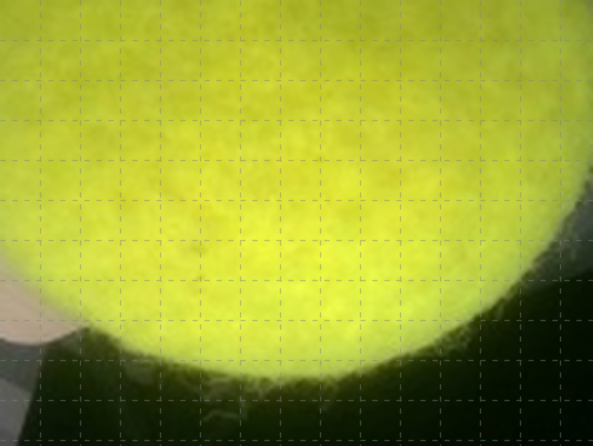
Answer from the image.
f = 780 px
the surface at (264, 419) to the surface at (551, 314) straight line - 0.52 meters
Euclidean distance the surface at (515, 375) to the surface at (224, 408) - 0.54 meters
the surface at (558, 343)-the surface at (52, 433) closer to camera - the surface at (558, 343)
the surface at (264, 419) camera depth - 1.37 meters
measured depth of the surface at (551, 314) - 1.20 meters
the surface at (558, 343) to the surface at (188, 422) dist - 0.68 meters
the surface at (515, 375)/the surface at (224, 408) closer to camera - the surface at (515, 375)
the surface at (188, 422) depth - 1.45 meters
